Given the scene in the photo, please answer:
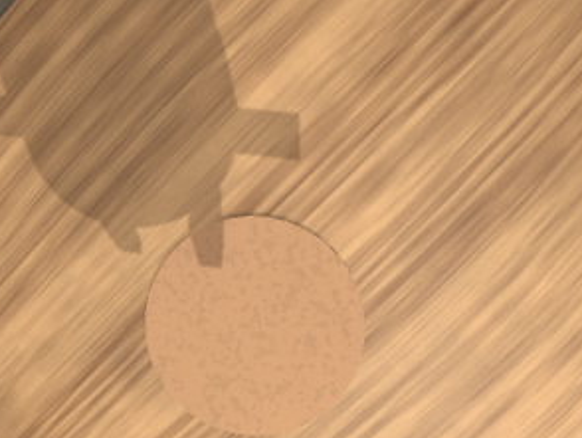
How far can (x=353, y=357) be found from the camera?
24.7 centimetres

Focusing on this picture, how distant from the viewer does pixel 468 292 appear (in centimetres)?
24.7

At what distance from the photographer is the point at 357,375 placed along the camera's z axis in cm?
25.0

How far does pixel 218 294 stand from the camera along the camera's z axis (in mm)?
251

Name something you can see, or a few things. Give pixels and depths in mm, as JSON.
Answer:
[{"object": "coaster", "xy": [254, 326], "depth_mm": 250}]

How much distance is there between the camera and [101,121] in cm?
26.1
